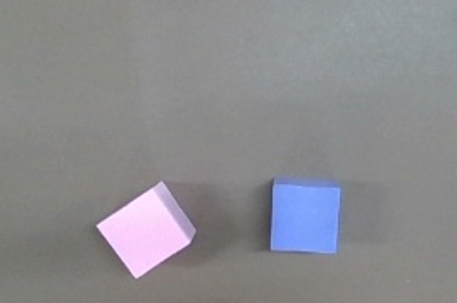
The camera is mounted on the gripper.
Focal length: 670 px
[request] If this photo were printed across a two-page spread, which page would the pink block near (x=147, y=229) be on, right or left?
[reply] left
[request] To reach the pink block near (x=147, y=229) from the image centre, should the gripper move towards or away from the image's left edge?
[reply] towards
